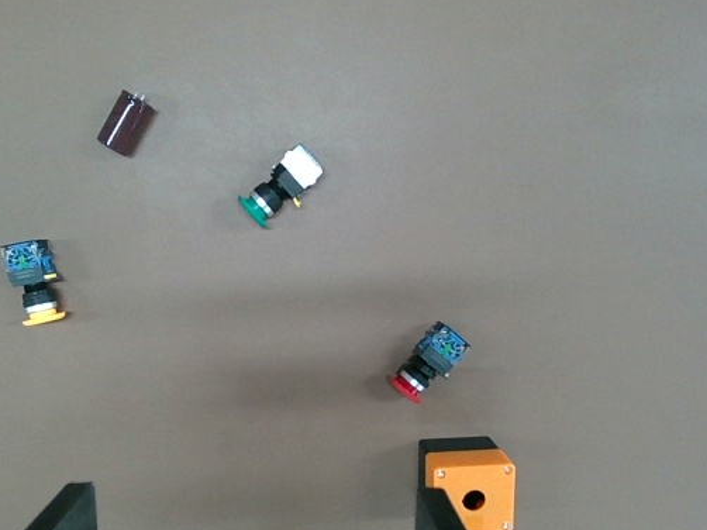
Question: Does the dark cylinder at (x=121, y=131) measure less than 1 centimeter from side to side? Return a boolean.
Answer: false

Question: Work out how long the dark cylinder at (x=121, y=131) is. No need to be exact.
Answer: Maybe 5 centimeters.

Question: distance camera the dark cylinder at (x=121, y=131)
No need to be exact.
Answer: That's 48 centimeters.

